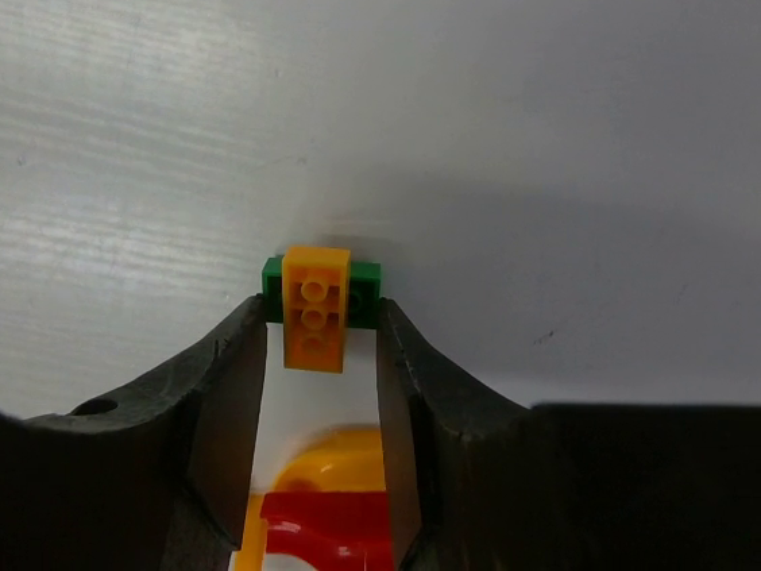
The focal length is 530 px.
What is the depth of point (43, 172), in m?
0.147
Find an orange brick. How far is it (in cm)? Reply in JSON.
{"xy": [316, 273], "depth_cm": 13.4}
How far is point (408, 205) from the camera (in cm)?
14.3
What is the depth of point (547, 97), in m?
0.131
